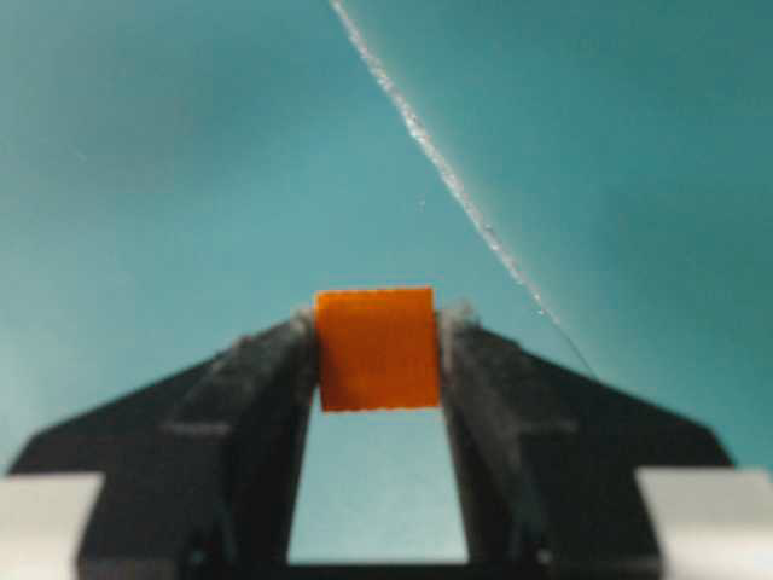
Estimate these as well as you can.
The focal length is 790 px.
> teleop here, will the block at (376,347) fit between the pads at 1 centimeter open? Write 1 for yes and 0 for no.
0
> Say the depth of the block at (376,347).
About 15.3 centimeters.
